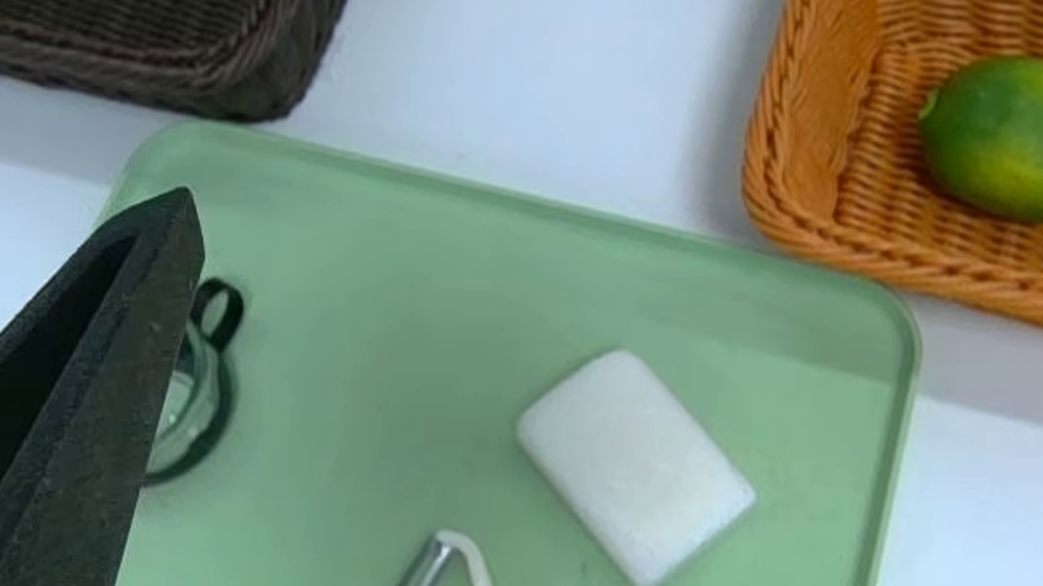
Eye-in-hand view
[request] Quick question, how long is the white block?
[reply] About 3.4 inches
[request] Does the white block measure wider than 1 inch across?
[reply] Yes
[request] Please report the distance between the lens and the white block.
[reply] About 17.4 inches
